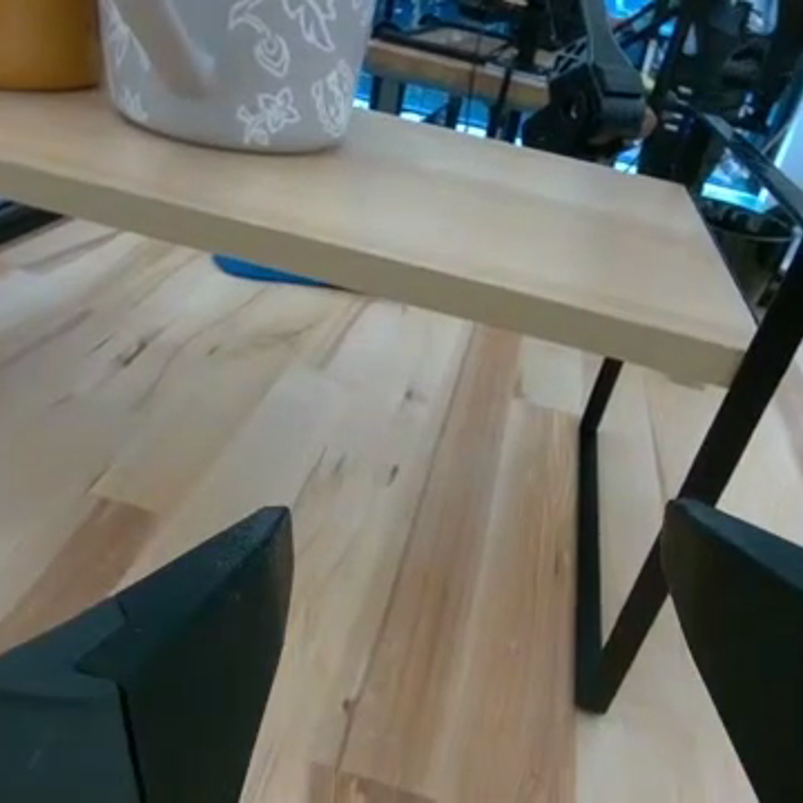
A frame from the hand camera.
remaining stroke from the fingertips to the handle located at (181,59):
14.0 centimetres
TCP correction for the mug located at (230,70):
6.7 centimetres to the left and 7.8 centimetres up
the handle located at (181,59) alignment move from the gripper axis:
7.8 centimetres to the left and 8.0 centimetres up
